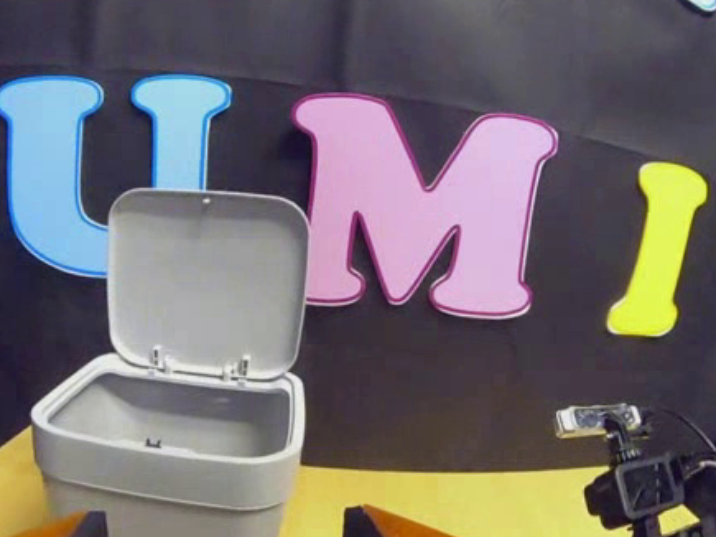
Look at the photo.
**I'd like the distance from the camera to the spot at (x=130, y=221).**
about 0.469 metres

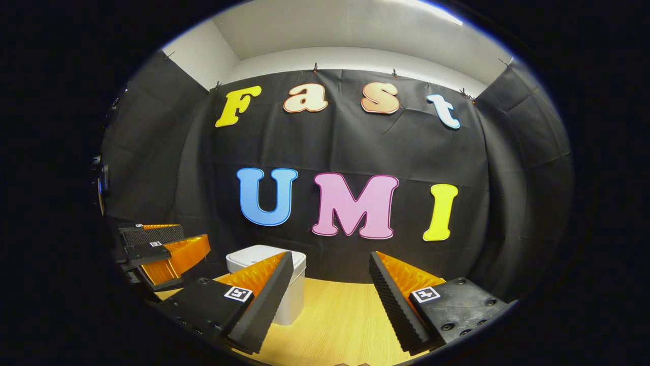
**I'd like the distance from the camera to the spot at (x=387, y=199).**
about 0.628 metres

